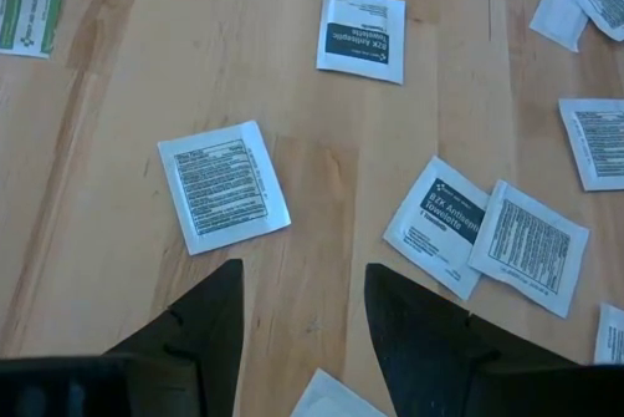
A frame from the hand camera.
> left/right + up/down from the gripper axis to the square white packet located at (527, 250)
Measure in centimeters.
It's 11.9 centimetres to the right and 3.4 centimetres down in the gripper's frame.
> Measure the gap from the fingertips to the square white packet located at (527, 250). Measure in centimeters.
That's about 15.1 centimetres.
